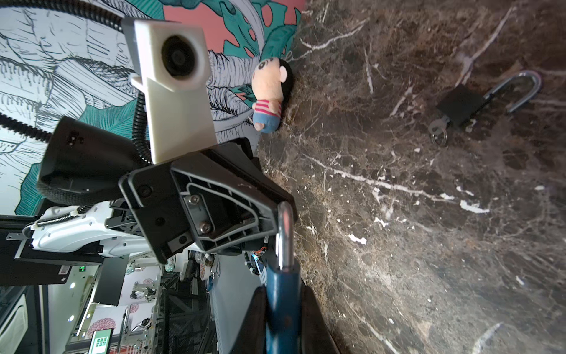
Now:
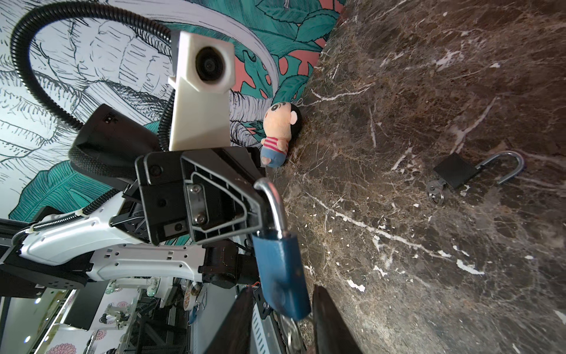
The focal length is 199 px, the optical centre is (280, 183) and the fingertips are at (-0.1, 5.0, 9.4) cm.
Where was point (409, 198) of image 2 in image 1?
[409, 144]
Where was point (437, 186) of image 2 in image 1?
[440, 125]
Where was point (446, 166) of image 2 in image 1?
[450, 102]
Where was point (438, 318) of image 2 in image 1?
[440, 260]
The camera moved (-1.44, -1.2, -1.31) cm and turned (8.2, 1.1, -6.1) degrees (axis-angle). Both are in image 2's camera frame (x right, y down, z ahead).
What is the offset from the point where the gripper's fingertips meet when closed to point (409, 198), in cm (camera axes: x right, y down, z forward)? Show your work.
Same point in image 1: (409, 144)
Lens distortion: small, but non-square pixels can throw off triangulation
Depth ≈ 26.7 cm
Right of the camera = (x − centre x) × depth / focal length = (409 − 280) × 26.7 / 199 = 17.3 cm
Down from the camera = (y − centre y) × depth / focal length = (198 − 183) × 26.7 / 199 = 2.0 cm
Offset = (right, down, depth) − fingertips = (17.3, 2.0, 26.7) − (-0.1, 5.0, 9.4) = (17.4, -3.0, 17.3) cm
Between the fingers? no
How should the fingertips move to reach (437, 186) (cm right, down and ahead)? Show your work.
Same point in image 1: (440, 125)
Lens distortion: small, but non-square pixels can throw off triangulation
Depth ≈ 23.8 cm
Right of the camera = (x − centre x) × depth / focal length = (437 − 280) × 23.8 / 199 = 18.8 cm
Down from the camera = (y − centre y) × depth / focal length = (186 − 183) × 23.8 / 199 = 0.4 cm
Offset = (right, down, depth) − fingertips = (18.8, 0.4, 23.8) − (-0.1, 5.0, 9.4) = (18.9, -4.6, 14.4) cm
Between the fingers? no
